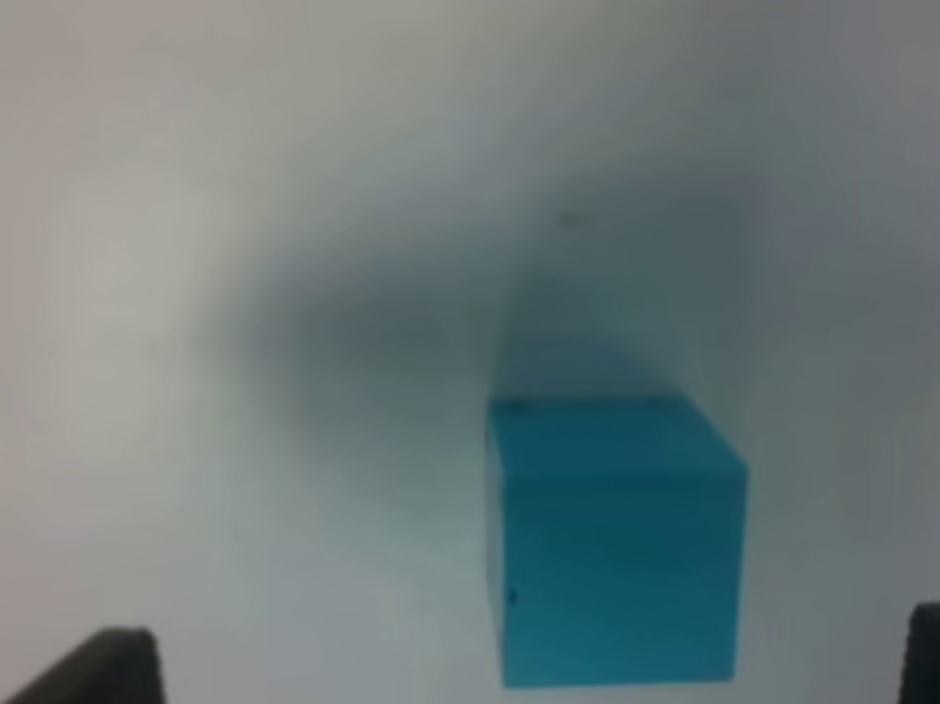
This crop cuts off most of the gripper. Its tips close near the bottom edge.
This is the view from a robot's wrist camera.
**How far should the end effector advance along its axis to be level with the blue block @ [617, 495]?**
3.7 centimetres

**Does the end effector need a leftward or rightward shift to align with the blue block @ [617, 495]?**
right

